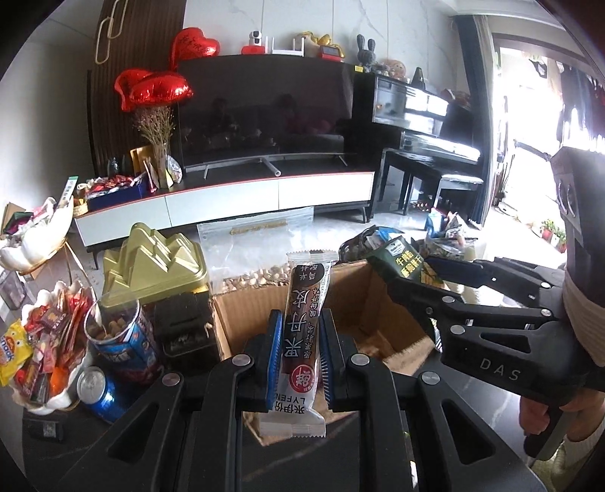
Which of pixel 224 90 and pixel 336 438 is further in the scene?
pixel 224 90

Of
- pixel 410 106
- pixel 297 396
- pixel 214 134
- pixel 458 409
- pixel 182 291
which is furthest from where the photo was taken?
pixel 410 106

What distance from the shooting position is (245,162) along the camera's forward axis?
1.404m

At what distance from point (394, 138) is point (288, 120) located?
26.85 inches

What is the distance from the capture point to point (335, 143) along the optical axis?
1516mm

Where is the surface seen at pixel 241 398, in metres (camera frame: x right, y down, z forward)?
(-0.019, 0.046, 0.064)

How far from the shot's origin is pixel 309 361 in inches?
4.13

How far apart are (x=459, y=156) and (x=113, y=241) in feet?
8.371

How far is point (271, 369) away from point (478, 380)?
1.398 ft

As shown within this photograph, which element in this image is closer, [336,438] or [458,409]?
[458,409]

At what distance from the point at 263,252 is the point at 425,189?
6.515 ft

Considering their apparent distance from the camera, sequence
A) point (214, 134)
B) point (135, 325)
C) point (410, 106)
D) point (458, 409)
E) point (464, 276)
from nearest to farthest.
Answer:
point (458, 409)
point (464, 276)
point (135, 325)
point (214, 134)
point (410, 106)

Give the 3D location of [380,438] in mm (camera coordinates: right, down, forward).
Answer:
(21, 46, 43)

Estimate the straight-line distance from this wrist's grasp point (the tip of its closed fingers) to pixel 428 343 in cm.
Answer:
16.4

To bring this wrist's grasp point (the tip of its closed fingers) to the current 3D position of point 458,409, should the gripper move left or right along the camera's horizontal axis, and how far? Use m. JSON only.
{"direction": "right", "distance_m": 0.049}

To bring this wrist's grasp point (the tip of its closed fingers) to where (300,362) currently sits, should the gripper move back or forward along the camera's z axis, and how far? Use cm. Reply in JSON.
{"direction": "back", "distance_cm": 2.6}

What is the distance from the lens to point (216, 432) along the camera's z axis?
45 millimetres

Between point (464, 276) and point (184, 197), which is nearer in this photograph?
point (464, 276)

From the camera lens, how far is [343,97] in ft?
4.329

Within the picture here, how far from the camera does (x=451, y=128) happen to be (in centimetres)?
158.6

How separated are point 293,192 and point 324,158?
1.501ft

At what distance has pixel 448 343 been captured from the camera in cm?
7.9

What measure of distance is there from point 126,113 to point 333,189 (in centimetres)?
144.1

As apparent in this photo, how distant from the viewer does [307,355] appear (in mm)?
106

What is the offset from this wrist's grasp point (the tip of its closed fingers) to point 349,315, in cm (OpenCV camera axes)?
(8.1, 6.1, 23.6)

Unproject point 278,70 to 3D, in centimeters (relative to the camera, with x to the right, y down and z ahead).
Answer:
(-13.1, -114.3, 108.1)

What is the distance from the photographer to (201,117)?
43.86 inches
